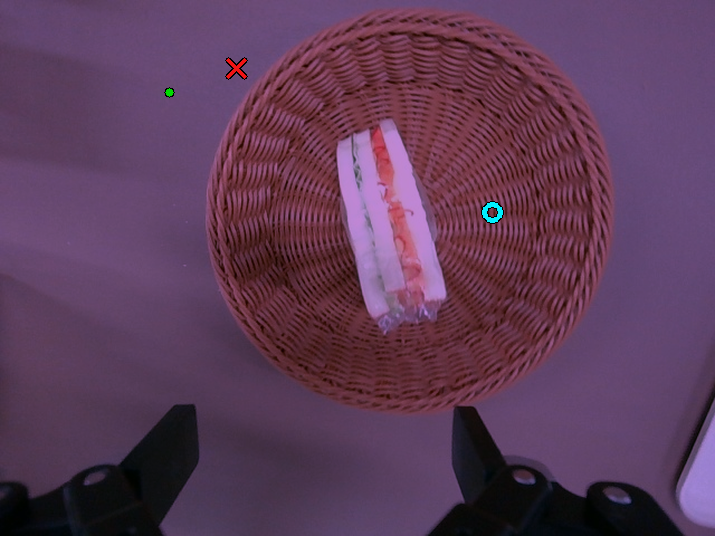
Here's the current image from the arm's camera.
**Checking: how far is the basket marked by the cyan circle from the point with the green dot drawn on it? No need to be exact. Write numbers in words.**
Twenty-eight centimetres

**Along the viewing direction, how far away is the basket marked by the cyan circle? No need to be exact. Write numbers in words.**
Thirty-four centimetres

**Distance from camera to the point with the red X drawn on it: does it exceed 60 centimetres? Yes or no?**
No

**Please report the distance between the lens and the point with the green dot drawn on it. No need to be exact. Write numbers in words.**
Thirty-five centimetres

